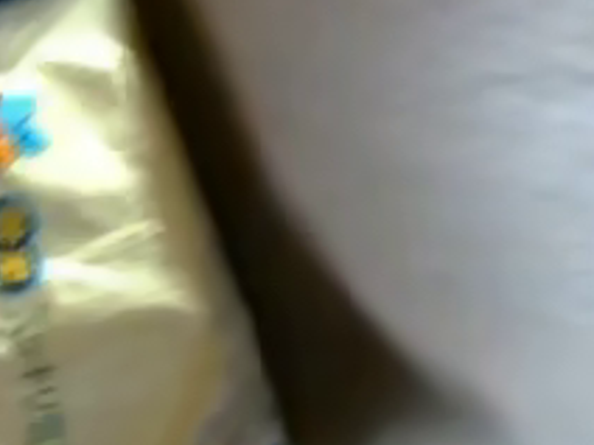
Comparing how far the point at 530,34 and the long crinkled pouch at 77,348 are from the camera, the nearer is the point at 530,34.
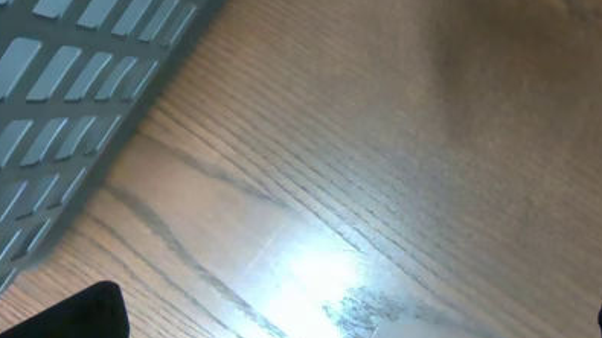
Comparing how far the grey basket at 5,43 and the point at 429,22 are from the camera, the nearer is the grey basket at 5,43.
